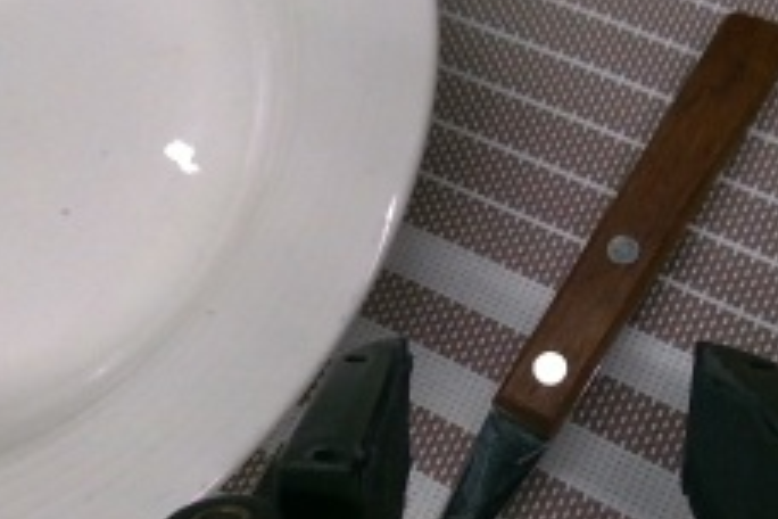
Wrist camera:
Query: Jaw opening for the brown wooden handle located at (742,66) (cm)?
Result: 1.5 cm
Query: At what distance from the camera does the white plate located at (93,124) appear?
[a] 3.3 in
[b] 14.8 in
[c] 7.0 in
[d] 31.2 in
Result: [c] 7.0 in
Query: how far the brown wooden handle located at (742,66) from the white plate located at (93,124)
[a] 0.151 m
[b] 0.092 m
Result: [a] 0.151 m
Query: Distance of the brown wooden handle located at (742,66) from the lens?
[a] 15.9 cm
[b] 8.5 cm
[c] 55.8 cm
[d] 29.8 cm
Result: [a] 15.9 cm
